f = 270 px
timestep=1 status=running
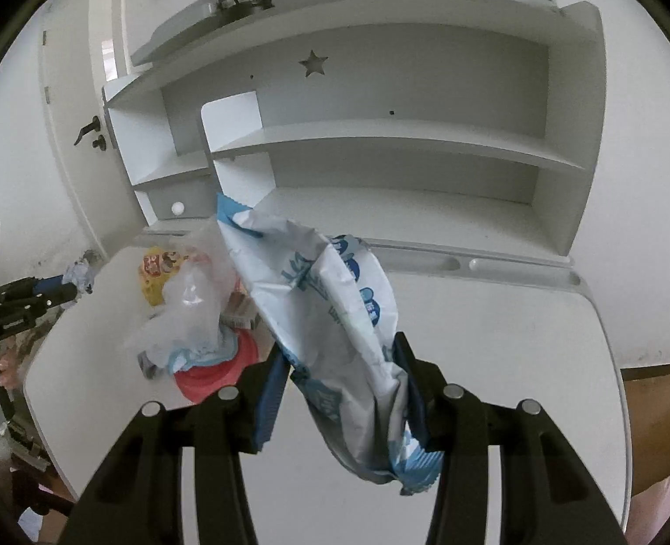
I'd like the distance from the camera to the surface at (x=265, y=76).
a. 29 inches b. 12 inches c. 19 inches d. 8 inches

b.

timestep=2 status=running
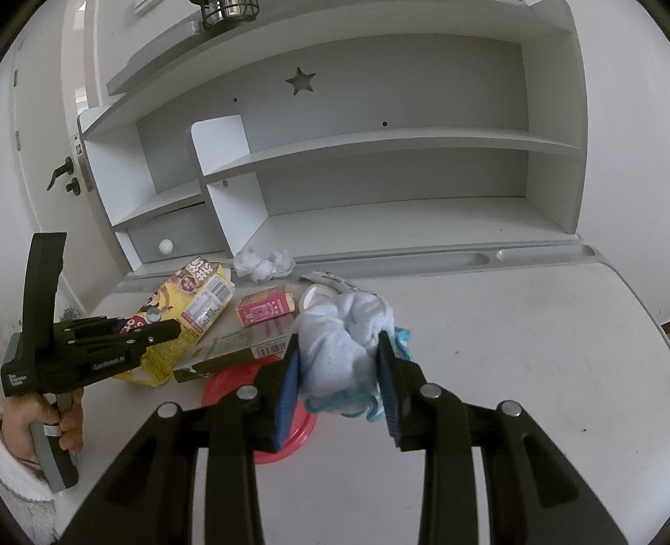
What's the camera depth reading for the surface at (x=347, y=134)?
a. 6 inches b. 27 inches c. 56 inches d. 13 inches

d.

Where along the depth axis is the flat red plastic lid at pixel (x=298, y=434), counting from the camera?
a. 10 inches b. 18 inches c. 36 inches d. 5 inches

d.

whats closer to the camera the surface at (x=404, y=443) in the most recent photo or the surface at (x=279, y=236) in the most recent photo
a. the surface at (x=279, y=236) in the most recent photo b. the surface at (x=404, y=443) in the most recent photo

b.

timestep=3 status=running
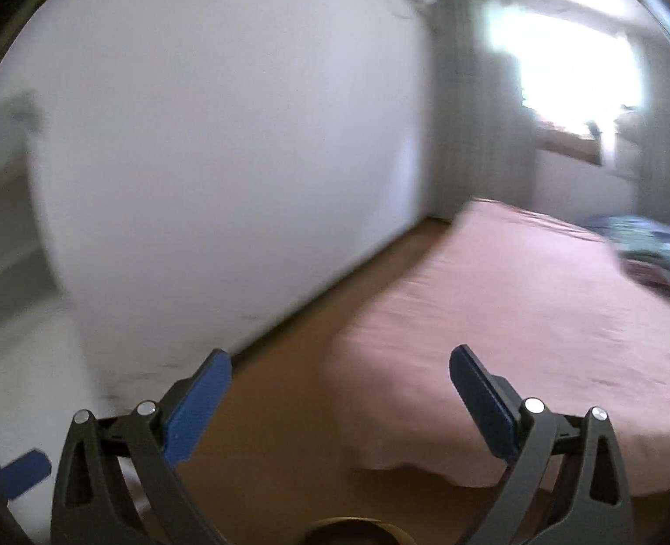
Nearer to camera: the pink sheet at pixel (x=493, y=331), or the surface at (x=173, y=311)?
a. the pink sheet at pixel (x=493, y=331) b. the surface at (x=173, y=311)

a.

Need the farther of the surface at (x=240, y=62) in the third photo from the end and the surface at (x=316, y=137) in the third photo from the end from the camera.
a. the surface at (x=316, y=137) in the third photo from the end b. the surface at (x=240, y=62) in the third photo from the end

b.

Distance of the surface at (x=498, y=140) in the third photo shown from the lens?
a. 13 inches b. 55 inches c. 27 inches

b.

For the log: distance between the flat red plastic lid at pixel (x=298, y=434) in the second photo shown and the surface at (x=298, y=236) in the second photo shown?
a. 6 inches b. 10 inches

b.

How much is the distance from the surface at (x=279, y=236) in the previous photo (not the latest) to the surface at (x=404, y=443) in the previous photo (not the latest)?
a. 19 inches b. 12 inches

b.

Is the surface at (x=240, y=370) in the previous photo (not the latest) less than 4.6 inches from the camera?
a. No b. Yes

a.

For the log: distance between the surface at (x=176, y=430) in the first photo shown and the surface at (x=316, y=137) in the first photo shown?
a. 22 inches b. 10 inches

b.

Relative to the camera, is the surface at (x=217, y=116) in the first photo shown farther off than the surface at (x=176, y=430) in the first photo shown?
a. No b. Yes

b.

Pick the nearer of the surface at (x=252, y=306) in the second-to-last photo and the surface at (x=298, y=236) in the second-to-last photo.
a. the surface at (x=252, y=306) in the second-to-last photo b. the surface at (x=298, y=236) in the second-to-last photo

a.

